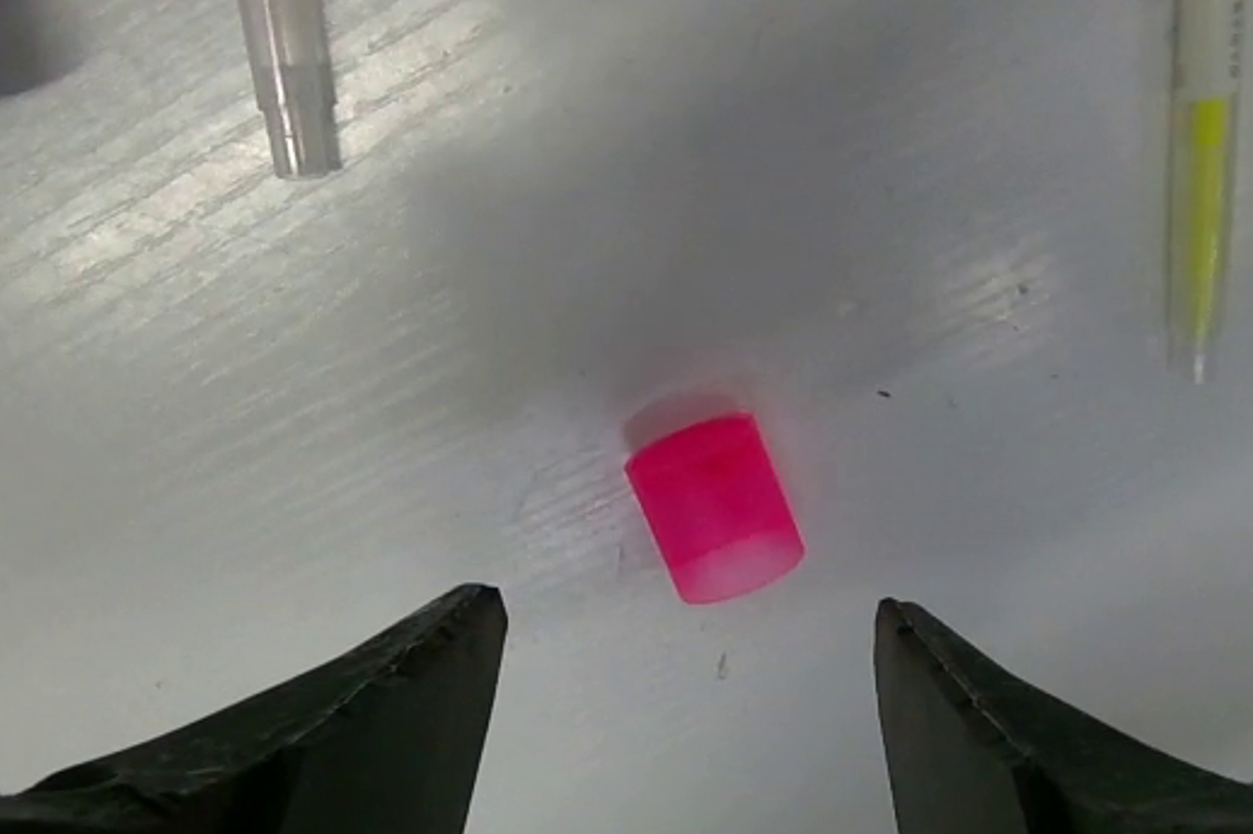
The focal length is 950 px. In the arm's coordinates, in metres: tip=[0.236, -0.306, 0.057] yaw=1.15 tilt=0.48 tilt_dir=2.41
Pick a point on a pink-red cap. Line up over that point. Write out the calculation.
Pink-red cap: pixel (707, 487)
Going straight down, the gripper lands at: (664, 533)
Gap right in the image ≈ 0.008 m
Gap up in the image ≈ 0.009 m
Image right, in the arm's axes = (cos(yaw), sin(yaw)) = (cos(1.15), sin(1.15)) = (0.408, 0.913)
Image up, in the arm's axes = (-sin(yaw), cos(yaw)) = (-0.913, 0.408)
Move = gap right × image right + gap up × image up = 0.008 × (0.408, 0.913) + 0.009 × (-0.913, 0.408) = (-0.005, 0.011) m
Target = tip + move = (0.236, -0.306) + (-0.005, 0.011) = (0.231, -0.295) m
Length of the move = √((-0.005)² + 0.011²) = 0.012 m
Lined up to begin with (within 0.02 m)? 0.012 < 0.02, so yes
